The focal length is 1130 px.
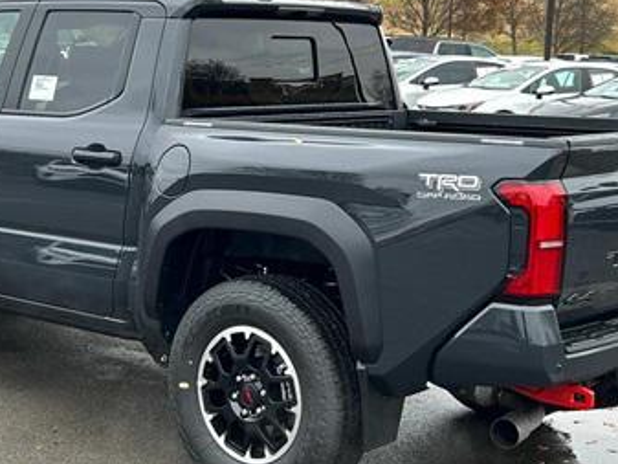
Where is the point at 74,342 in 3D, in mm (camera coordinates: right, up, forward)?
(-1323, -621, 6340)

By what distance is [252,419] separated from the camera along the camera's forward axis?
4157 mm

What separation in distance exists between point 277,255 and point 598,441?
6.11ft

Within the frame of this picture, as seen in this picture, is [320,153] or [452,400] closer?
[320,153]

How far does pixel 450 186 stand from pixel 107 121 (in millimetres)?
1608

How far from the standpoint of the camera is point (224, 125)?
423 cm

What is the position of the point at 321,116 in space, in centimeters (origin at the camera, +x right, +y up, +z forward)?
(6, 52, 507)

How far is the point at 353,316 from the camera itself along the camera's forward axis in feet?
12.6

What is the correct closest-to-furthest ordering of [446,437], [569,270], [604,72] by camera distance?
[569,270] < [446,437] < [604,72]

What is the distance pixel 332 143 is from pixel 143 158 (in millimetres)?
869

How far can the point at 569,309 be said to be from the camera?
3.67m

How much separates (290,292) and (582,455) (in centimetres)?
165

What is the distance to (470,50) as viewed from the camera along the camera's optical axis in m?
32.7

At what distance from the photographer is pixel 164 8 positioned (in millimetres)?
4565

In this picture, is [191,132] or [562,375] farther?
[191,132]

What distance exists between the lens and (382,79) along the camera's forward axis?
5474 millimetres

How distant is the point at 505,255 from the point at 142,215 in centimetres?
153

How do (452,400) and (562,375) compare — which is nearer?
(562,375)

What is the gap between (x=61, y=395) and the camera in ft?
17.6

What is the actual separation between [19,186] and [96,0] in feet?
2.83

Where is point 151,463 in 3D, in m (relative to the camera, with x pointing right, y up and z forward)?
(-0.64, -0.93, 4.56)

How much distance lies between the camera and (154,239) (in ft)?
14.0

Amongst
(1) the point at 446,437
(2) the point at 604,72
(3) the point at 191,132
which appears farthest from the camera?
(2) the point at 604,72
